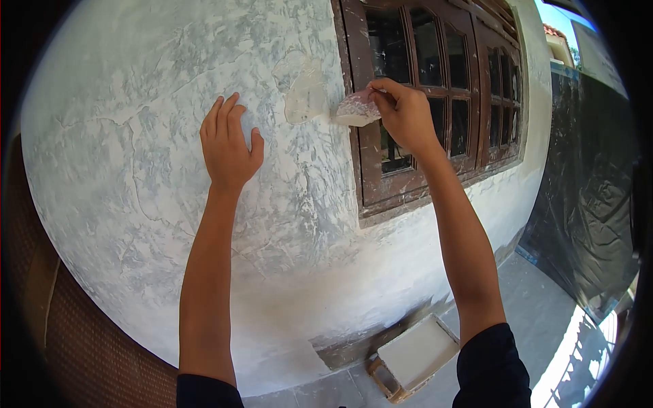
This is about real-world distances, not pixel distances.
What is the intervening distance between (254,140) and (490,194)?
36.12 inches

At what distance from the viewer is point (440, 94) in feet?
1.456

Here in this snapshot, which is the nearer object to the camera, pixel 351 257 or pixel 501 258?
pixel 351 257

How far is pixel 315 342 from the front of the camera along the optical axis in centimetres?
73.9

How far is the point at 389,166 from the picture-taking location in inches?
19.95

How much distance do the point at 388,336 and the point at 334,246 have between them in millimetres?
871

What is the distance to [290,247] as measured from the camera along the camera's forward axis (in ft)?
1.500

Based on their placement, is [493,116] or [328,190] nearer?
[328,190]

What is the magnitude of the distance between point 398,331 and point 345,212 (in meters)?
1.032

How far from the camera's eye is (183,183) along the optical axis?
1.009ft

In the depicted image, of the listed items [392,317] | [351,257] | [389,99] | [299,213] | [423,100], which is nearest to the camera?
[423,100]

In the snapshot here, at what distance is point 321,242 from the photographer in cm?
47.7

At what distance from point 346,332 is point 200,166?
2.699 ft

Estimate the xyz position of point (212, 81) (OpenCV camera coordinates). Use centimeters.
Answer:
(-18.1, -20.4, 25.0)

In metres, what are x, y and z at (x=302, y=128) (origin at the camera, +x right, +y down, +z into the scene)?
(-0.042, -0.142, 0.349)

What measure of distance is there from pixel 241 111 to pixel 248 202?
0.173 metres

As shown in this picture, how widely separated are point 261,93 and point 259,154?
10.6cm

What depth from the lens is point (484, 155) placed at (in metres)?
0.620

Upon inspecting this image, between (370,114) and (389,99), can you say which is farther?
(370,114)

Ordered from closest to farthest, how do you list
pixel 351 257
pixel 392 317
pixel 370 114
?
pixel 370 114 → pixel 351 257 → pixel 392 317

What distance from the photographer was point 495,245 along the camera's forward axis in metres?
1.052

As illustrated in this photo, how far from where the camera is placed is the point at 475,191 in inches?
25.15

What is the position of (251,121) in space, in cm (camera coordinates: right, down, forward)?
(-12.4, -14.5, 30.9)
